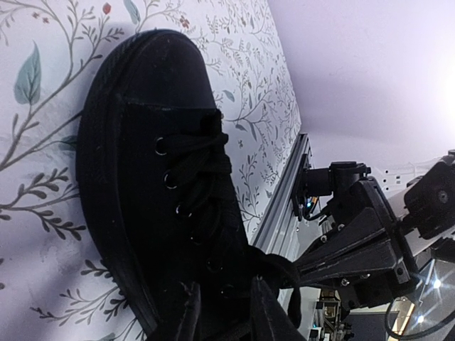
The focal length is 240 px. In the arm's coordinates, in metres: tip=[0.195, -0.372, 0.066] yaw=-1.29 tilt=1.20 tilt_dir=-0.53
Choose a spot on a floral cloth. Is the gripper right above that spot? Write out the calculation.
Floral cloth: at (60, 295)
Spot straight below the gripper: (174, 281)
Gap right in the picture ~ -0.043 m
Gap up in the picture ~ -0.009 m
Picture right, in the arm's axes = (cos(yaw), sin(yaw)) = (cos(-1.29), sin(-1.29)) = (0.277, -0.961)
Picture up, in the arm's axes = (-sin(yaw), cos(yaw)) = (0.961, 0.277)
Move = gap right * picture right + gap up * picture up = -0.043 * (0.277, -0.961) + (-0.009) * (0.961, 0.277) = (-0.021, 0.039) m
Target = tip + move = (0.195, -0.372) + (-0.021, 0.039) = (0.174, -0.333) m
Length of the move = sqrt((-0.021)**2 + 0.039**2) = 0.044 m
Lined up (within 0.02 m)? 0.044 >= 0.02, so no
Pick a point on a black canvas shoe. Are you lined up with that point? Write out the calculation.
Black canvas shoe: at (161, 212)
Spot straight below the gripper: (174, 281)
Gap right in the picture ~ -0.010 m
Gap up in the picture ~ 0.033 m
Picture right, in the arm's axes = (cos(yaw), sin(yaw)) = (cos(-1.29), sin(-1.29)) = (0.277, -0.961)
Picture up, in the arm's axes = (-sin(yaw), cos(yaw)) = (0.961, 0.277)
Move = gap right * picture right + gap up * picture up = -0.010 * (0.277, -0.961) + 0.033 * (0.961, 0.277) = (0.029, 0.019) m
Target = tip + move = (0.195, -0.372) + (0.029, 0.019) = (0.224, -0.353) m
Length of the move = sqrt(0.029**2 + 0.019**2) = 0.035 m
Lined up (within 0.02 m)? 0.035 >= 0.02, so no
